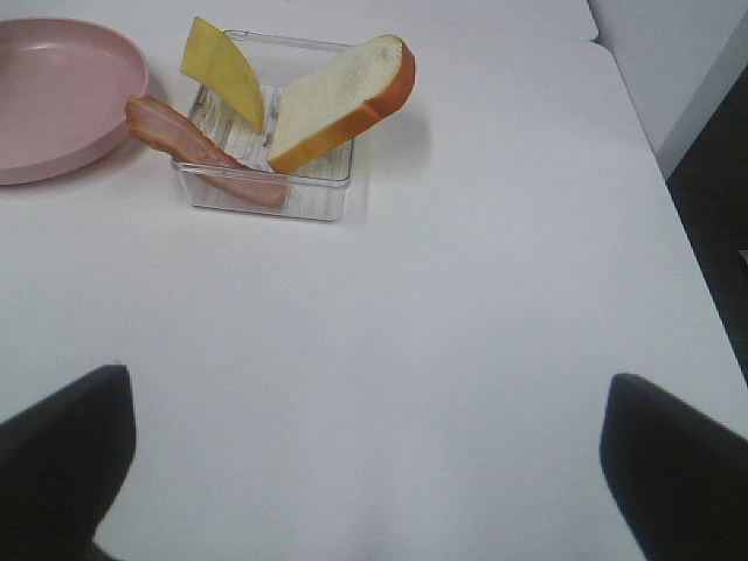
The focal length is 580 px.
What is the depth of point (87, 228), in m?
0.44
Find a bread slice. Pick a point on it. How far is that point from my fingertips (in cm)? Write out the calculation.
Where the fingertips would meet: at (374, 411), depth: about 12.0 cm
Bread slice: at (365, 84), depth: about 44.4 cm
Ahead = object depth - fingertip depth = 44.4 - 12.0 = 32.4 cm
Right of the fingertips: about -0.7 cm
Down from the fingertips: about -16.4 cm
Straight-line distance = sqrt(ahead^2 + right^2 + down^2) = sqrt(32.4^2 + (-0.7)^2 + (-16.4)^2) = 36.3 cm
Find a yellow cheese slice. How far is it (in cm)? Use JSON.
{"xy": [214, 61], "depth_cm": 49.1}
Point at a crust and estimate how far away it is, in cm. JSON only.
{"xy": [393, 96], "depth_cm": 42.6}
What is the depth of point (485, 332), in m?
0.41
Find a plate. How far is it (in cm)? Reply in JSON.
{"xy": [71, 73], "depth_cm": 53.5}
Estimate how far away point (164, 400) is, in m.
0.36
